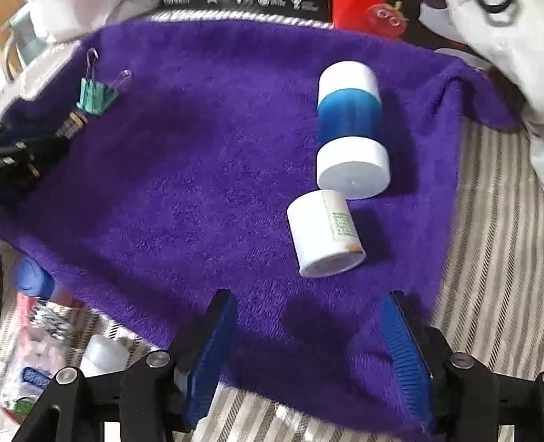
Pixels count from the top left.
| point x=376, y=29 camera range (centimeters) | 21.9 |
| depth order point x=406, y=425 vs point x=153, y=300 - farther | point x=153, y=300 |
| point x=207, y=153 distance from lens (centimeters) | 19.6 |
